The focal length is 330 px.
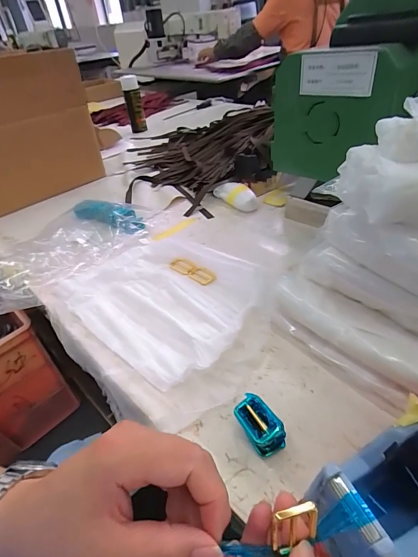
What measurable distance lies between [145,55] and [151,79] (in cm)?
13.6

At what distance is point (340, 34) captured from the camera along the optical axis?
371mm

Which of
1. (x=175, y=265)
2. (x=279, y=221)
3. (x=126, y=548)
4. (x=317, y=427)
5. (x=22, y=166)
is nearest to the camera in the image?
(x=126, y=548)

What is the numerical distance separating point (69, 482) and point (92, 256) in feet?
1.476

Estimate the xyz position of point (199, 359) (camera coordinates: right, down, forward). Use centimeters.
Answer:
(-1.2, 10.1, 40.3)

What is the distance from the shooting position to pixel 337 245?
1.213 feet

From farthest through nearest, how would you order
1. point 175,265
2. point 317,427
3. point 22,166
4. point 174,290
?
point 22,166
point 175,265
point 174,290
point 317,427

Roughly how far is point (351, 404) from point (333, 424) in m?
0.034

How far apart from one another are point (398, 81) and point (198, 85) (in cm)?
182.4

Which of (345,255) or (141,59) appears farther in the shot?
(141,59)

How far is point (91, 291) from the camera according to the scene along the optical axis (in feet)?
1.747

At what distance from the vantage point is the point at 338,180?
1.077 feet

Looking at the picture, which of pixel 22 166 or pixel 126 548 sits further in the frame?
pixel 22 166

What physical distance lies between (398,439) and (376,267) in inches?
6.36

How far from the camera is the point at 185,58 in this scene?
206.4cm

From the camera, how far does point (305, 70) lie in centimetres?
37.8

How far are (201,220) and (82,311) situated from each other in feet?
1.083

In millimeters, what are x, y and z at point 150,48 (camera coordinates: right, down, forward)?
(-383, -1513, 2150)

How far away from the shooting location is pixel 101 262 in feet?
1.906

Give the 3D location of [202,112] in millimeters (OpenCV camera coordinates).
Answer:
(-32, -777, 1528)

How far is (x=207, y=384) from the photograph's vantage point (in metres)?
0.391

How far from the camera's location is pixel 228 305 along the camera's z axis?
19.16 inches

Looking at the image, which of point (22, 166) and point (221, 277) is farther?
point (22, 166)
